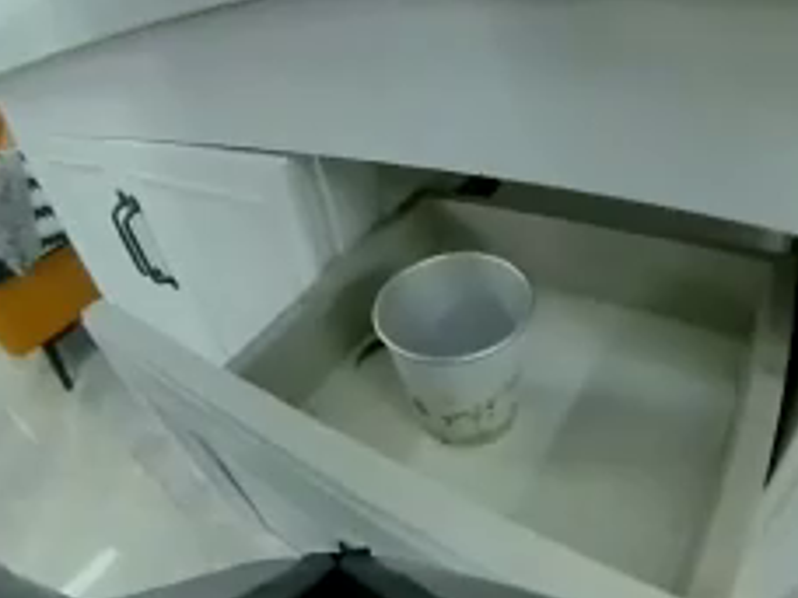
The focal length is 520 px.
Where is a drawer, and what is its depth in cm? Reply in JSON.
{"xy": [617, 498], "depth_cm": 23.3}
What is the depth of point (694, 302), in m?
0.284
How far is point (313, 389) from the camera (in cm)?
34.3
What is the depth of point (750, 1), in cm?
11.5
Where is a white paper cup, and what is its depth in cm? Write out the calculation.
Position in the image: (456, 309)
Edges: (453, 253), (453, 442)
Size in pixels = 442 - 253 = 189 px
Physical size ~ 10.1 cm
Distance from the camera = focal length * physical size / size in pixels = 520 * 10.1 / 189 = 27.8 cm
